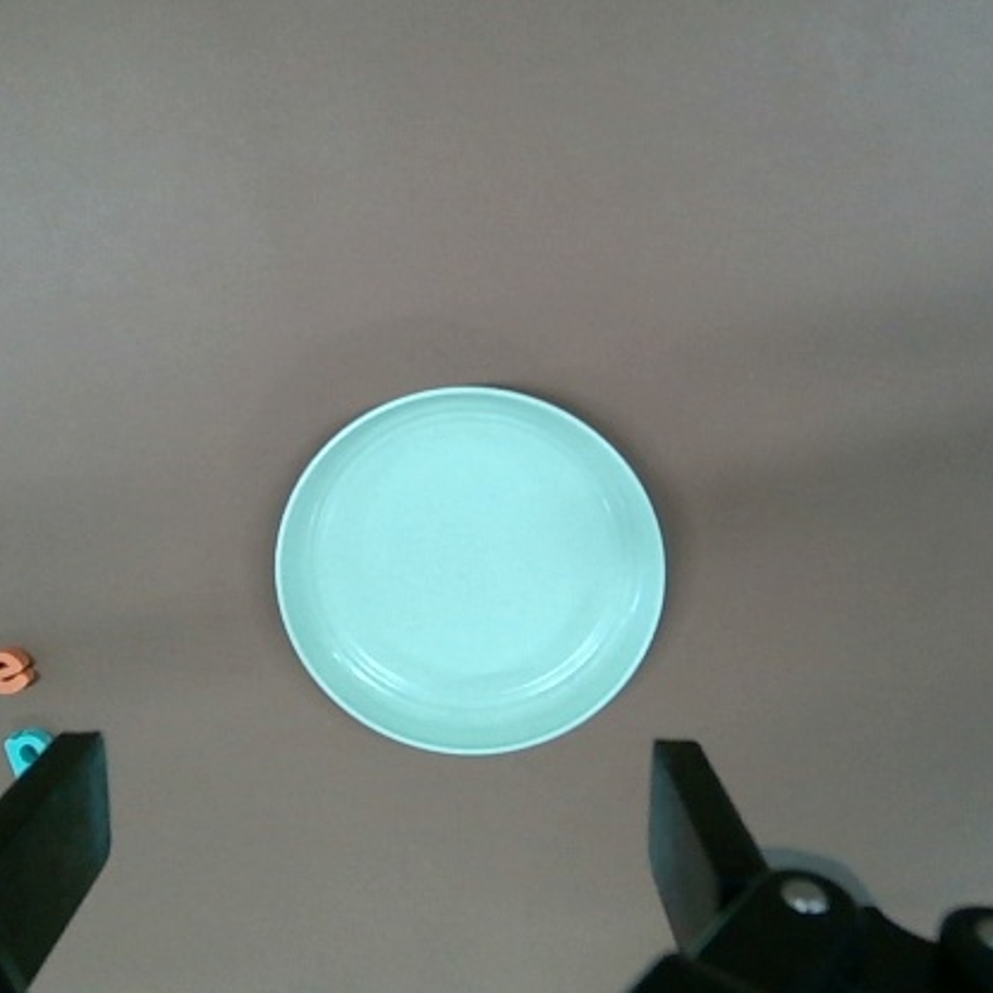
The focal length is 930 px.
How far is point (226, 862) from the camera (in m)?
0.538
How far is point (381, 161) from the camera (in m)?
0.452
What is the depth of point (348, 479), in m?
0.481
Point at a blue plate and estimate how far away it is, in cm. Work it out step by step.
Position in the image: (472, 561)
Endpoints: (276, 570), (663, 570)
Size in the image = 663 - 276 = 387 px
Actual size ~ 19.8 cm
Depth = focal length * actual size / size in the image = 930 * 19.8 / 387 = 47.6 cm
